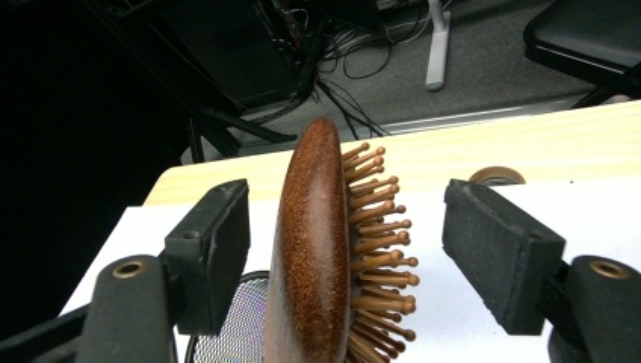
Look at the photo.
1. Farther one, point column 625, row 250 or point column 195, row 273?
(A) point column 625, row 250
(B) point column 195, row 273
(A) point column 625, row 250
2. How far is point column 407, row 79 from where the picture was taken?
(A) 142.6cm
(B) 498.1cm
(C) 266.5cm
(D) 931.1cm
(A) 142.6cm
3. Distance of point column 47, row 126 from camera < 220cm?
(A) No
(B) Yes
(B) Yes
